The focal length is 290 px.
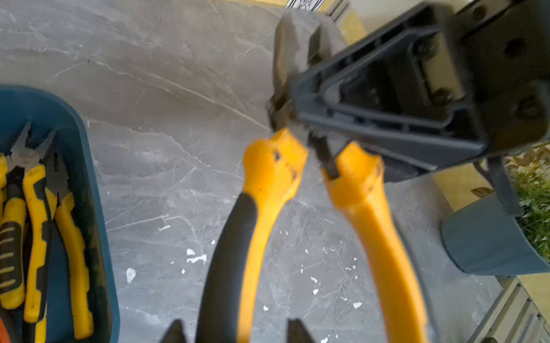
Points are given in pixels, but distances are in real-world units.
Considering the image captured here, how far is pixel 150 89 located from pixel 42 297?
27.3 cm

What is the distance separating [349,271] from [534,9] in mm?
370

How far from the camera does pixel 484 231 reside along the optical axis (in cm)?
53.0

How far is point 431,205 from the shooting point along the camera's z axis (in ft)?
2.066

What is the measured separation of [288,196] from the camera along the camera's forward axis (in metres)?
0.101

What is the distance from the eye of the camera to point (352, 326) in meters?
0.390

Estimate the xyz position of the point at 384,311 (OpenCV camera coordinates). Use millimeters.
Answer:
(43, 53, 124)

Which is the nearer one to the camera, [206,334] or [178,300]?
[206,334]

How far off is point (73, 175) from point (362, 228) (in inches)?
10.69

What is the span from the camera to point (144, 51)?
1.302 ft

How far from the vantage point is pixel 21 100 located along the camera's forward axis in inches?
8.92

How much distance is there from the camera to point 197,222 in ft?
1.076

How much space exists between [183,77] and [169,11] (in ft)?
0.445

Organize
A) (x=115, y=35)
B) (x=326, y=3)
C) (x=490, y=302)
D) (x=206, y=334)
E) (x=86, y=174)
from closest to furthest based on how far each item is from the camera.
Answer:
(x=206, y=334), (x=86, y=174), (x=115, y=35), (x=490, y=302), (x=326, y=3)

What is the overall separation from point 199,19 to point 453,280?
0.626 m

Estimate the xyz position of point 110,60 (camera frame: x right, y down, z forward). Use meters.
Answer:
(-0.222, -0.141, 0.358)

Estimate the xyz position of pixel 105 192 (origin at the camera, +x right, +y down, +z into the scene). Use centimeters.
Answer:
(-18.4, 2.1, 28.5)

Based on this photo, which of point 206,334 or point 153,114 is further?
point 153,114

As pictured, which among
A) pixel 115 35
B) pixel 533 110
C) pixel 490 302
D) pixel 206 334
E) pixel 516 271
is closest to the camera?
pixel 206 334

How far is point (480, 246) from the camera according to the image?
0.538 m

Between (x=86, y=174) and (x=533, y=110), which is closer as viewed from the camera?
(x=533, y=110)

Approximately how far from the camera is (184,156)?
0.357 metres

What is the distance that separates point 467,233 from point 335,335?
12.98 inches
